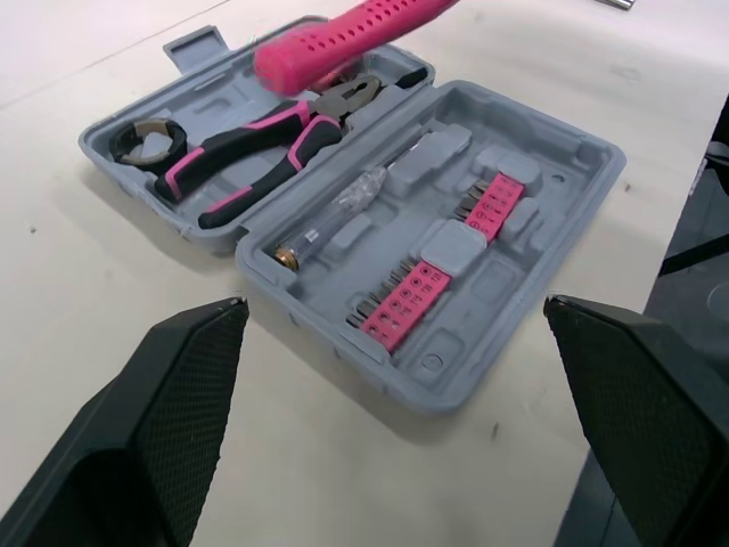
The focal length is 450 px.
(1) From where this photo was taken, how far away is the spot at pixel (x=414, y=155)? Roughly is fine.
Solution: 10 inches
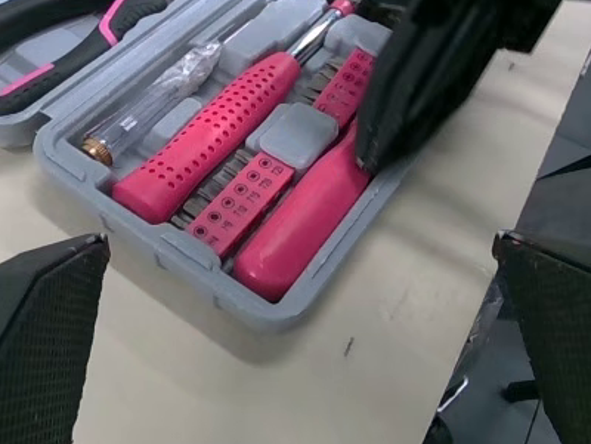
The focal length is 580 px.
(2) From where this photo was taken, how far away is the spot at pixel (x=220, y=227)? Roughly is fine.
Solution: 8 inches
